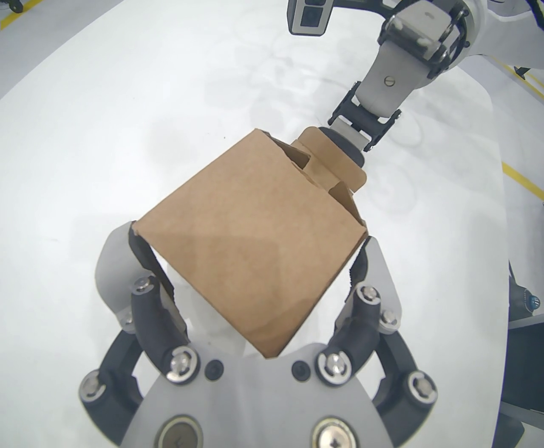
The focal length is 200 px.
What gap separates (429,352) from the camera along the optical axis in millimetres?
177

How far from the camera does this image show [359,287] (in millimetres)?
85

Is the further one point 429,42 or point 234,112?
point 234,112

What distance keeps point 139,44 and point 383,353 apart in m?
0.33

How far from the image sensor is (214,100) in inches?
8.03

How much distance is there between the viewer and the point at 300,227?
10.0 centimetres

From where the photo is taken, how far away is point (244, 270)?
3.64 inches

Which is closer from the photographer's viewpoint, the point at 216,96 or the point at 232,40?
the point at 216,96

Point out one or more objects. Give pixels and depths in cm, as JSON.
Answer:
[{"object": "small brown cardboard carton", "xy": [251, 237], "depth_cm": 9.5}]

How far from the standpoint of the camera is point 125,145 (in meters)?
0.17

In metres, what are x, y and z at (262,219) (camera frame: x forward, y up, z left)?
(0.097, 0.004, -0.001)

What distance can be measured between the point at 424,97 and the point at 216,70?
11.92 inches

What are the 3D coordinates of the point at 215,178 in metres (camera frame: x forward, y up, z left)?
(0.101, 0.024, 0.022)

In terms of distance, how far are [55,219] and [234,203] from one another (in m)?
0.15

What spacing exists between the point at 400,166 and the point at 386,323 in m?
0.22

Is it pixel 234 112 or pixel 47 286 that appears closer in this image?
pixel 47 286

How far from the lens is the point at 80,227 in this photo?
14.6 cm

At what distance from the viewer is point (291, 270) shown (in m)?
0.10
